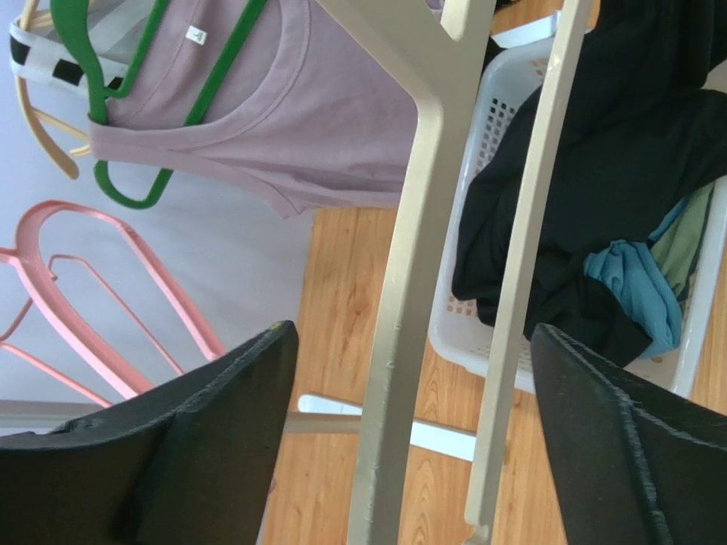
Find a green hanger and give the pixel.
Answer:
(72,34)

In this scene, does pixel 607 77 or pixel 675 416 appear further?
pixel 607 77

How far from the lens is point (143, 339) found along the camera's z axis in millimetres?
718

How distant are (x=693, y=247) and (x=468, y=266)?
207mm

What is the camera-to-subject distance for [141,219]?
2.327 feet

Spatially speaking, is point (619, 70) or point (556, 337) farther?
point (619, 70)

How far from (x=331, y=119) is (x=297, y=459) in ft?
1.832

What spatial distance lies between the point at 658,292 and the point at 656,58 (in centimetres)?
18.4

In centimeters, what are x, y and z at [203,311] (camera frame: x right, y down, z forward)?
(-23.9, 5.9, 77.4)

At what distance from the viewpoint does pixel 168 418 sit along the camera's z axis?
81 millimetres

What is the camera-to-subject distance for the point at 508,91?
54.8 cm

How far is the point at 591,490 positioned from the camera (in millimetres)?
94

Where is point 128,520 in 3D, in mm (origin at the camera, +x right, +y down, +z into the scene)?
(-30, 32, 67)

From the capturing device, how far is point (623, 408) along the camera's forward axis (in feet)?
0.266

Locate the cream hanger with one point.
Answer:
(410, 262)

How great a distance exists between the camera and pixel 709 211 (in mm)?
361

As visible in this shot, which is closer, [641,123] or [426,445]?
[641,123]

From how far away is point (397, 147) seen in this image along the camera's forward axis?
58.7 centimetres

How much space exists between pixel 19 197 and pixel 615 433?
27.78 inches
